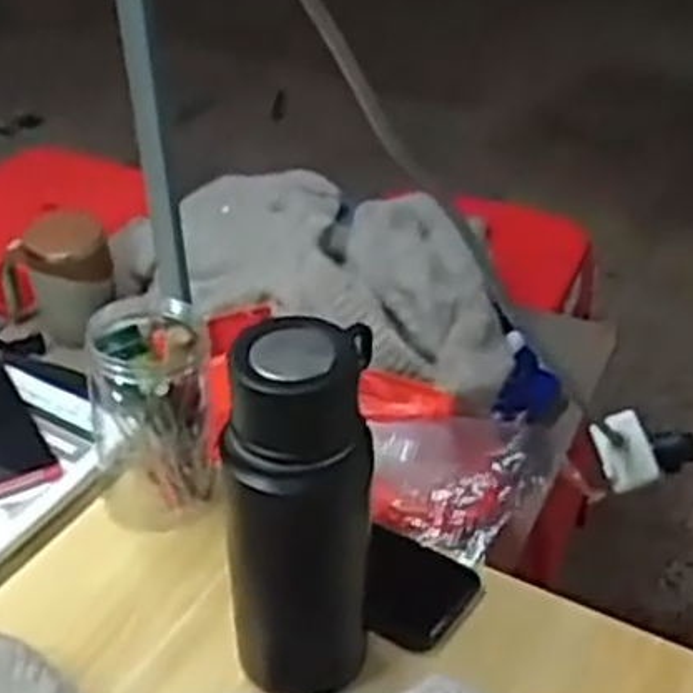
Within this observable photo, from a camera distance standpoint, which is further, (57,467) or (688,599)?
(688,599)

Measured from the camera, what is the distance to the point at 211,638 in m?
0.701

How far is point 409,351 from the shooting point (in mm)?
1049

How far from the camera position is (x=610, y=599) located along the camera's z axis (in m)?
1.608

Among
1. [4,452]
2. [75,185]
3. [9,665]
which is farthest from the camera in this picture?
[75,185]

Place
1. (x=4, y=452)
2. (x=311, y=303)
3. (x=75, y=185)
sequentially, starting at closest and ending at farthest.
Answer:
(x=4, y=452), (x=311, y=303), (x=75, y=185)

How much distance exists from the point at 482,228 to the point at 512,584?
0.763m

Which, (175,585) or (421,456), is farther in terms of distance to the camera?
(421,456)

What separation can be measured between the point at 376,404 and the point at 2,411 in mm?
296

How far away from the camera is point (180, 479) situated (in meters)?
0.789

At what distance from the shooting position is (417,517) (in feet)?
2.514

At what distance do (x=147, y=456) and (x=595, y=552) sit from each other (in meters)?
1.008

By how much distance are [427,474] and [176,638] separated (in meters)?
0.257

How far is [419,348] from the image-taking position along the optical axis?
105.3 cm

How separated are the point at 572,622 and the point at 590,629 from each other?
0.041ft

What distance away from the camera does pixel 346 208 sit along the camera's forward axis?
4.149 ft

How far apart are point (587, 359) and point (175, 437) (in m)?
0.700

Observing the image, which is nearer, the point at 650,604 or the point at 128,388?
the point at 128,388

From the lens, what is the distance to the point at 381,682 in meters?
0.679

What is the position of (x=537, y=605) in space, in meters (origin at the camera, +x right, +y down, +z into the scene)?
(0.127, 0.173, 0.725)

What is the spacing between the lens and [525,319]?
125.0cm

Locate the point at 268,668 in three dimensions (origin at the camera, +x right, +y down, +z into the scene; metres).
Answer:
(-0.049, 0.200, 0.671)

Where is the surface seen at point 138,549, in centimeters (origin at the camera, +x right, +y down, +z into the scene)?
(-14.9, 14.5, 77.4)
